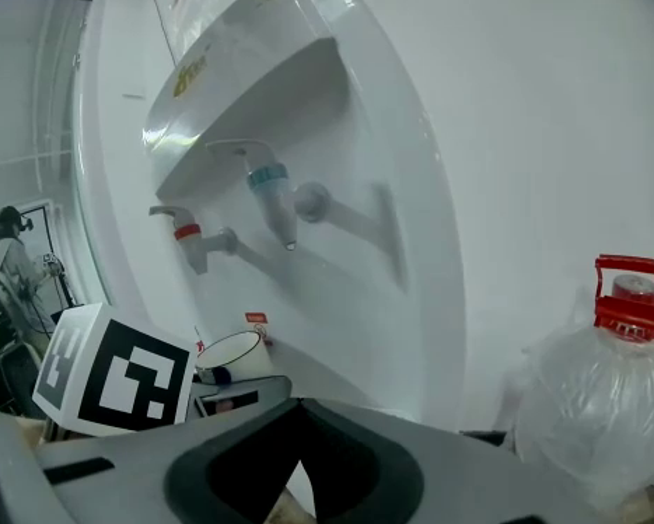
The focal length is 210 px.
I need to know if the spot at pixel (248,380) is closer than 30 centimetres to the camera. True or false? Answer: True
